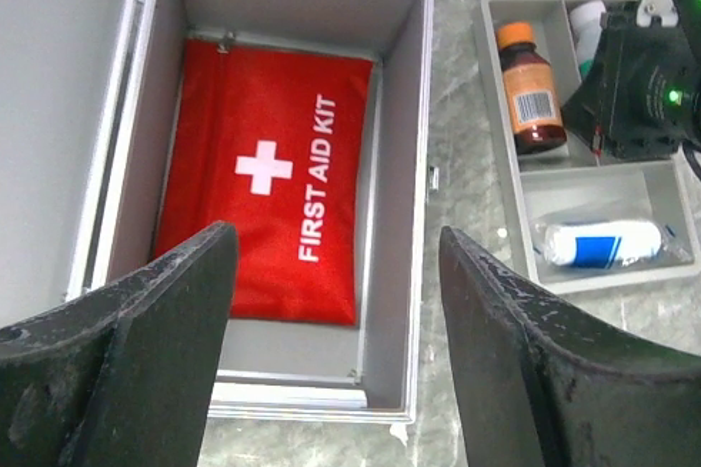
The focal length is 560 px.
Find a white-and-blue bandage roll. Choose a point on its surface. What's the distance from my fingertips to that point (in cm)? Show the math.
Where the fingertips would meet: at (364, 242), depth ≈ 14.9 cm
White-and-blue bandage roll: at (591, 246), depth ≈ 41.1 cm
Forward = object depth - fingertip depth = 41.1 - 14.9 = 26.2 cm
Right of the fingertips ≈ 17.0 cm
Down from the fingertips ≈ 3.6 cm
Straight-line distance = √(forward² + right² + down²) = √(26.2² + 17.0² + 3.6²) = 31.4 cm
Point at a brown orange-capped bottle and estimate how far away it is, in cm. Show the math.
Location: (534, 107)
Opposite edges: (517, 21), (543, 150)
Apparent size = √((543 - 517)² + (150 - 21)²) = 132 px
Actual size ≈ 10.4 cm
Depth = focal length × actual size / apparent size = 560 × 10.4 / 132 = 44.1 cm
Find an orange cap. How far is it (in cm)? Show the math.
Location: (518, 32)
Opposite edges: (497, 38), (531, 30)
Apparent size = √((531 - 497)² + (38 - 30)²) = 35 px
Actual size ≈ 2.7 cm
Depth = focal length × actual size / apparent size = 560 × 2.7 / 35 = 43.2 cm
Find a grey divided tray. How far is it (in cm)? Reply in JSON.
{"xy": [563, 179], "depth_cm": 43.3}
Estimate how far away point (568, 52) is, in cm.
45.3
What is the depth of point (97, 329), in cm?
8.1
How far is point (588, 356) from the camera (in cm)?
6.8
